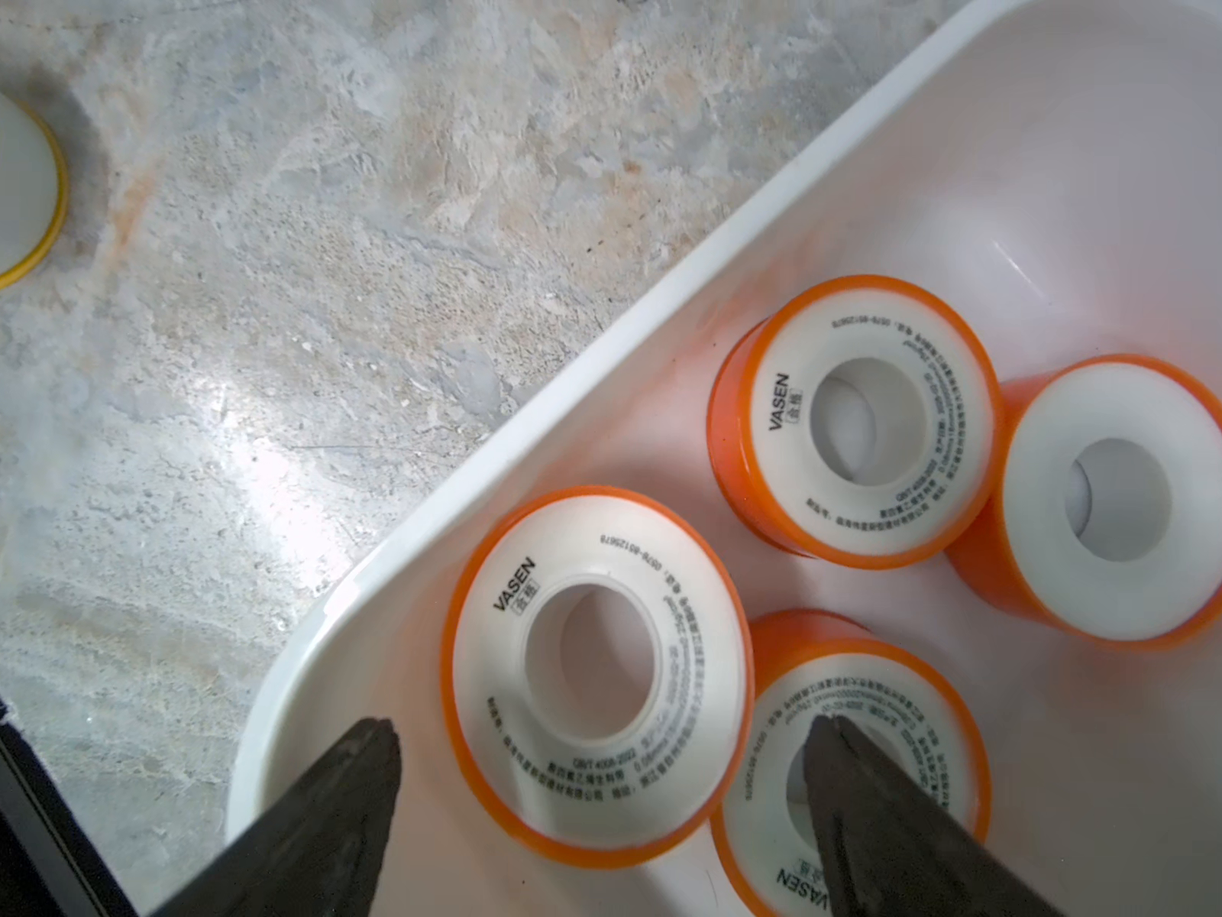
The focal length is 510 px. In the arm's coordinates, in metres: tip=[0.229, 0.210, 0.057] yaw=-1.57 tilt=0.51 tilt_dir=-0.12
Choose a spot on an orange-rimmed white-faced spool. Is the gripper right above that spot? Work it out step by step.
Orange-rimmed white-faced spool: at (609, 613)
Spot straight below the gripper: (584, 657)
Gap right in the picture ≈ 0.006 m
Gap up in the picture ≈ 0.012 m
Picture right, in the arm's axes = (cos(yaw), sin(yaw)) = (cos(-1.57), sin(-1.57)) = (0.001, -1.000)
Picture up, in the arm's axes = (-sin(yaw), cos(yaw)) = (1.000, 0.001)
Move = gap right × picture right + gap up × picture up = 0.006 × (0.001, -1.000) + 0.012 × (1.000, 0.001) = (0.012, -0.006) m
Target = tip + move = (0.229, 0.210) + (0.012, -0.006) = (0.241, 0.204) m
Distance to move = √(0.012² + (-0.006)²) = 0.013 m
Lined up (within 0.02 m)? 0.013 < 0.02, so yes
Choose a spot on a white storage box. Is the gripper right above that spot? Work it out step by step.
White storage box: at (1072, 170)
Spot straight below the gripper: (584, 657)
Gap right in the picture ≈ 0.125 m
Gap up in the picture ≈ 0.122 m
Picture right, in the arm's axes = (cos(yaw), sin(yaw)) = (cos(-1.57), sin(-1.57)) = (0.001, -1.000)
Picture up, in the arm's axes = (-sin(yaw), cos(yaw)) = (1.000, 0.001)
Move = gap right × picture right + gap up × picture up = 0.125 × (0.001, -1.000) + 0.122 × (1.000, 0.001) = (0.122, -0.125) m
Target = tip + move = (0.229, 0.210) + (0.122, -0.125) = (0.351, 0.085) m
Distance to move = √(0.122² + (-0.125)²) = 0.175 m
Lined up (within 0.02 m)? 0.175 ≥ 0.02, so no
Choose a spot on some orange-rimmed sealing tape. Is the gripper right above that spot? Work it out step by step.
Orange-rimmed sealing tape: at (868, 335)
Spot straight below the gripper: (584, 657)
Gap right in the picture ≈ 0.070 m
Gap up in the picture ≈ 0.080 m
Picture right, in the arm's axes = (cos(yaw), sin(yaw)) = (cos(-1.57), sin(-1.57)) = (0.001, -1.000)
Picture up, in the arm's axes = (-sin(yaw), cos(yaw)) = (1.000, 0.001)
Move = gap right × picture right + gap up × picture up = 0.070 × (0.001, -1.000) + 0.080 × (1.000, 0.001) = (0.080, -0.070) m
Target = tip + move = (0.229, 0.210) + (0.080, -0.070) = (0.309, 0.140) m
Distance to move = √(0.080² + (-0.070)²) = 0.106 m
Lined up (within 0.02 m)? 0.106 ≥ 0.02, so no
